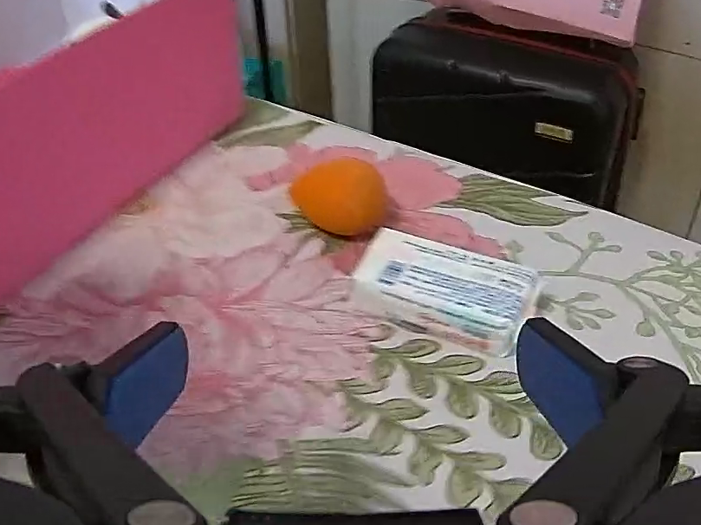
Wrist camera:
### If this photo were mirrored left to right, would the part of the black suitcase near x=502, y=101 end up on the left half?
Yes

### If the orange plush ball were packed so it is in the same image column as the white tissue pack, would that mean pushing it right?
Yes

